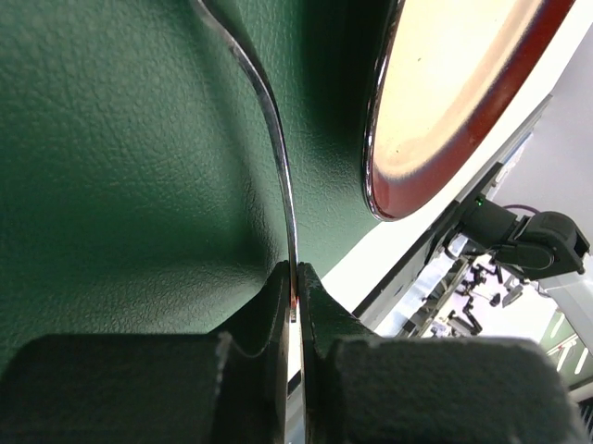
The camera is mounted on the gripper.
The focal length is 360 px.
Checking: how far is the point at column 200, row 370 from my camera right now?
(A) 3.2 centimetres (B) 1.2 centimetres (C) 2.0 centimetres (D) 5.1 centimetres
A
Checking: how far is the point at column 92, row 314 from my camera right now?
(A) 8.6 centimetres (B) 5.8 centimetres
A
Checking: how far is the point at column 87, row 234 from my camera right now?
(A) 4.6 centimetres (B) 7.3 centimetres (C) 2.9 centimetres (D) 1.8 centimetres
B
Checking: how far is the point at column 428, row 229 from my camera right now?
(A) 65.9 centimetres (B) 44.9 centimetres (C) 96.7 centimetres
B
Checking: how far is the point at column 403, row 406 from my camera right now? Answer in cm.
3.0 centimetres
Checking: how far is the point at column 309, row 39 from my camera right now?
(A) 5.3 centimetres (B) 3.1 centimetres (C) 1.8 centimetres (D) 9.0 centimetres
D
